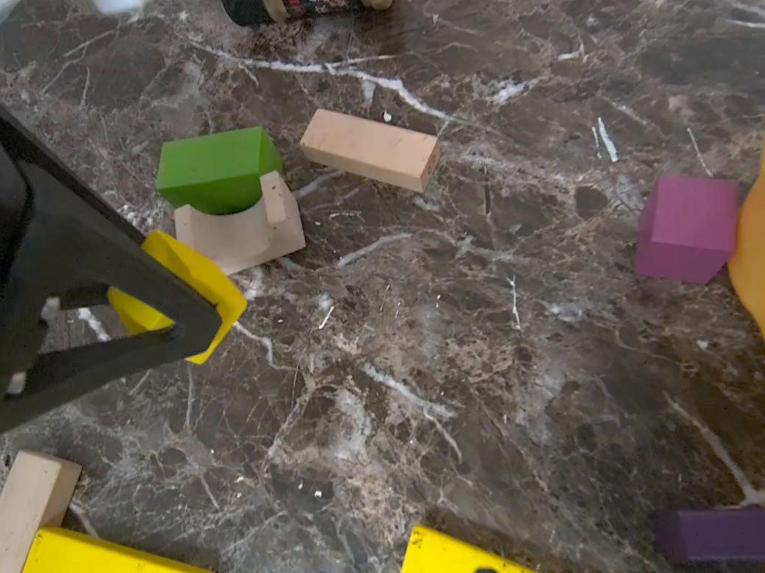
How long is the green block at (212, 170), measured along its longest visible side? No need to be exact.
Approximately 3 in.
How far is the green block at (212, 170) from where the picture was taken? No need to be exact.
Approximately 10 in.
